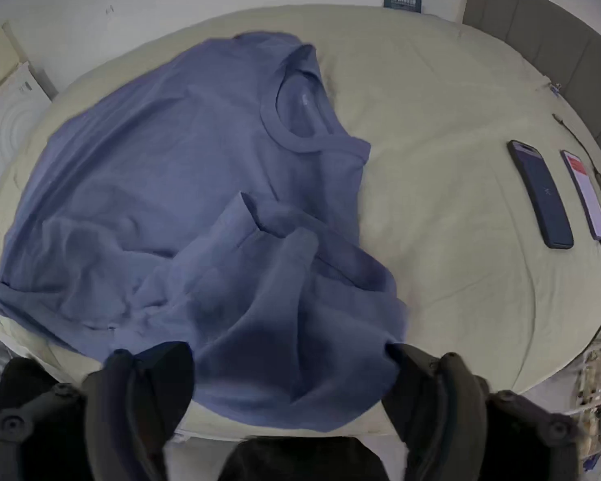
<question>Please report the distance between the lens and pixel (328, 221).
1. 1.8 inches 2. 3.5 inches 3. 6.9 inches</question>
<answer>3. 6.9 inches</answer>
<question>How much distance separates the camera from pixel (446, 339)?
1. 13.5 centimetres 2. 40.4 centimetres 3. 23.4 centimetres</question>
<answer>1. 13.5 centimetres</answer>
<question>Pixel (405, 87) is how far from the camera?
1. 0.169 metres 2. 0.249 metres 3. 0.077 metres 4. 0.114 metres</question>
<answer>2. 0.249 metres</answer>
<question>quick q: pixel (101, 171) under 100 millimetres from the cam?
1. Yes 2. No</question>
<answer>2. No</answer>
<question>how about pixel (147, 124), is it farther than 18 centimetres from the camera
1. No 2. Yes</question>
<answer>2. Yes</answer>
